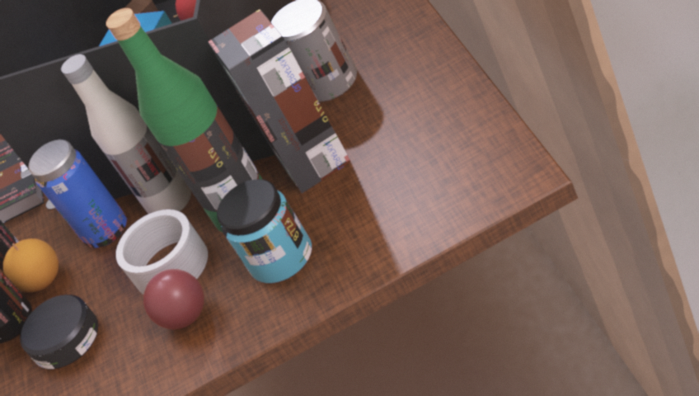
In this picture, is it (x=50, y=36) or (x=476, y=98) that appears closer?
(x=476, y=98)

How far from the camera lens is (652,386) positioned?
6.653 feet

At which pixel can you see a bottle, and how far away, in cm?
[128,141], 149.2 cm

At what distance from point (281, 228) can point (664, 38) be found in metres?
1.538

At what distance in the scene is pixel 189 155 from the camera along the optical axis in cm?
141.8

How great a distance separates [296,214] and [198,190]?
0.116m

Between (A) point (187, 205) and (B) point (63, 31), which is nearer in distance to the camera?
(A) point (187, 205)

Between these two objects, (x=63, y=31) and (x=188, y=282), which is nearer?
(x=188, y=282)

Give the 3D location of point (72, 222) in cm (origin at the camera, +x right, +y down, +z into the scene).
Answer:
(-32.9, 2.9, 154.9)

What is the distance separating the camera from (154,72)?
53.74 inches

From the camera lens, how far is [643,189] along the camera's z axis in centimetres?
139.2

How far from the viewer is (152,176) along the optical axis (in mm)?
1531

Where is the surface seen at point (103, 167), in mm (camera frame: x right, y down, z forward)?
(-303, -37, 1602)

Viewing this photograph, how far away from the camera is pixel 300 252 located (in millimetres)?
1413

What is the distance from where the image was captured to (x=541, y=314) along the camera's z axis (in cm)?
232.5

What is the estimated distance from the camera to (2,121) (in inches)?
61.06

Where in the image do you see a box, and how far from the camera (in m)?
(279,100), 1.428 m

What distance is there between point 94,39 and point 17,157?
0.727ft

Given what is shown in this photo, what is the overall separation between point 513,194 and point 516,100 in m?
0.449
